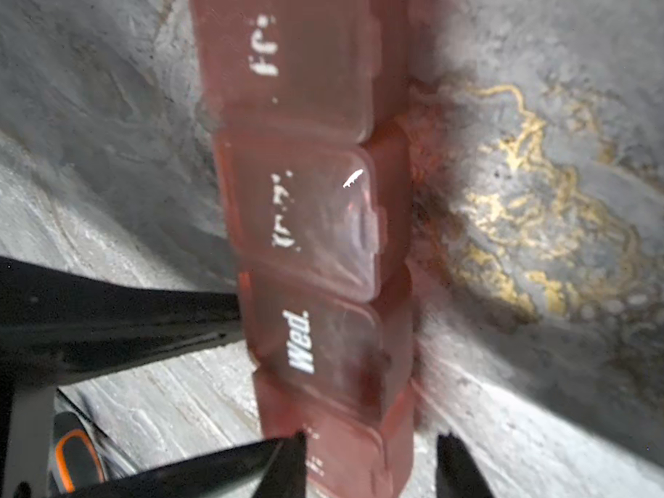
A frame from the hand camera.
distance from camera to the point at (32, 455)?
approx. 15.6 cm
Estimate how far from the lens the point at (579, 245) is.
approx. 8.4 cm
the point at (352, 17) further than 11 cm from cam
no
